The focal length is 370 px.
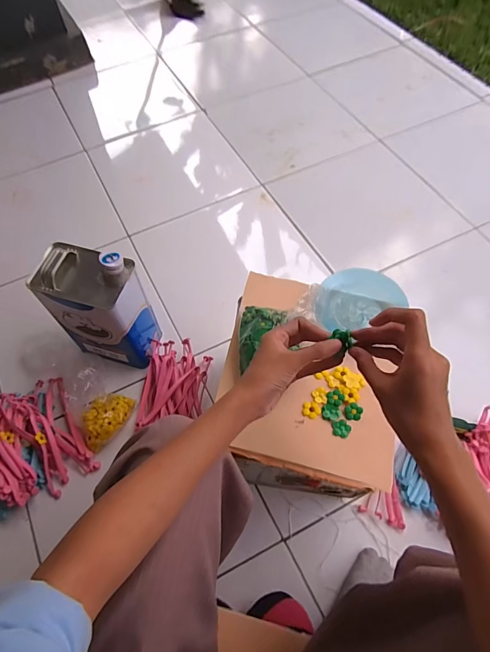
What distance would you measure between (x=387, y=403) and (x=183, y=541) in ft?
0.76

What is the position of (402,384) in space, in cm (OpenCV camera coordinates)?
(13.2, 5.1, 31.9)

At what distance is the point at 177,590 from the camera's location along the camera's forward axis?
1.071 ft

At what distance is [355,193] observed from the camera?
1.08 m

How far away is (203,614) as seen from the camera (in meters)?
0.35

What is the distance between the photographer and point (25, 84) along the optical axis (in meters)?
1.26

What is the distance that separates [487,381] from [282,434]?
54.6cm

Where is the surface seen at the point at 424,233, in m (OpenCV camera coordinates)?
(0.458, -0.232, 1.005)

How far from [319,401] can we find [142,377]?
1.332ft

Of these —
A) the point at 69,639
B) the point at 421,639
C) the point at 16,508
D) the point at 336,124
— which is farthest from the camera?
the point at 336,124

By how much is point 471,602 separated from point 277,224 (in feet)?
2.86

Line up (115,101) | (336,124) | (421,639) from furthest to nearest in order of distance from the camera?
(115,101) > (336,124) > (421,639)

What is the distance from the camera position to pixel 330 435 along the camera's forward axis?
0.47 m

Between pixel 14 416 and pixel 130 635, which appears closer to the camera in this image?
pixel 130 635

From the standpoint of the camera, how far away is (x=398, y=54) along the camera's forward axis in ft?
4.52

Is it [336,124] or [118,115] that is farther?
[118,115]

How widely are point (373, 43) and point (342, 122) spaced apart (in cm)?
47.9

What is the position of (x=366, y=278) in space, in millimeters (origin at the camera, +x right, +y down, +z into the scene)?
(176, -66, 563)

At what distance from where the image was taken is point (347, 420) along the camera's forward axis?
1.570 ft

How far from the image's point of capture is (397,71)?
4.341 feet

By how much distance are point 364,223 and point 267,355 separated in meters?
0.81

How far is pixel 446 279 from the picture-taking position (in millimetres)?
918

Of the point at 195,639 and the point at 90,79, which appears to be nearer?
the point at 195,639
